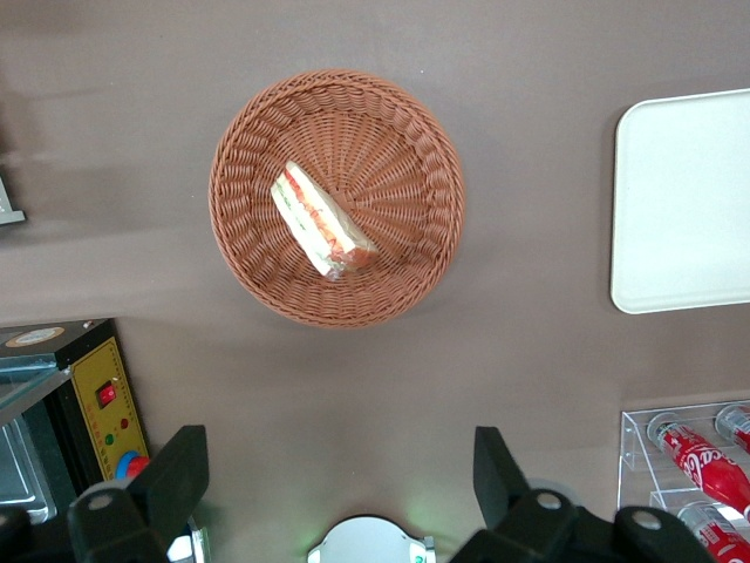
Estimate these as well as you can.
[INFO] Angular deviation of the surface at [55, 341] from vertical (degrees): 0 degrees
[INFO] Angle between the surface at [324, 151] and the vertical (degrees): 86 degrees
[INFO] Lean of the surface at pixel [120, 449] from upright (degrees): 2 degrees
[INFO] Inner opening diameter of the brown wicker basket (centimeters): 27.3 cm
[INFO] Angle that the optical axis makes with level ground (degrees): 74 degrees
